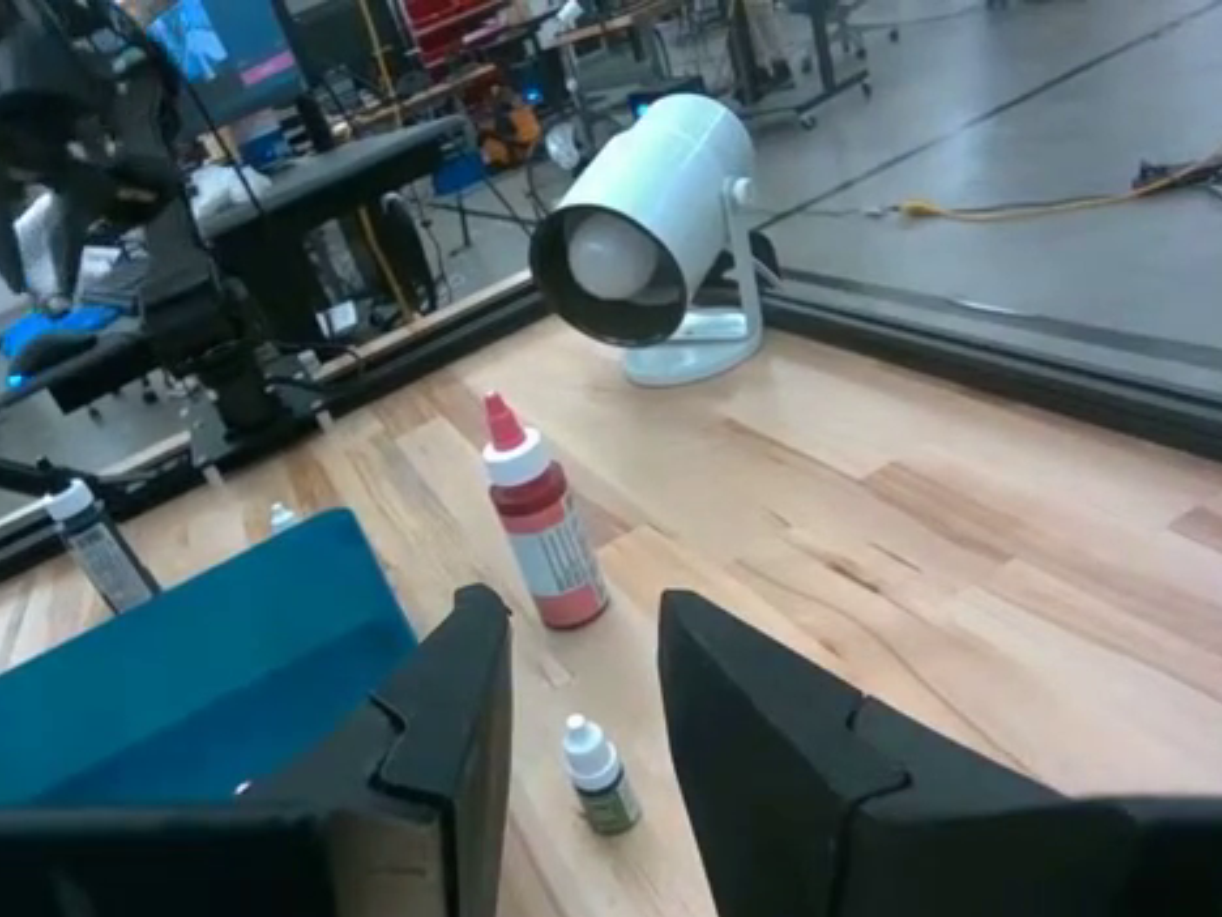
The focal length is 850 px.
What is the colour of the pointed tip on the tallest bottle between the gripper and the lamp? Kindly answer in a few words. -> It is red.
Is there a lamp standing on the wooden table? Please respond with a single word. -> Yes
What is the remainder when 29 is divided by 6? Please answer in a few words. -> The remainder is five.
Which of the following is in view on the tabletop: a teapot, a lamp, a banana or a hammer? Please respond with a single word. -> Lamp
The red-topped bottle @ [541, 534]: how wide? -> 34 mm
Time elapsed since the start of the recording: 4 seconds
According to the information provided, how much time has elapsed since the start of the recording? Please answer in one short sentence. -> The elapsed time is 4 seconds.
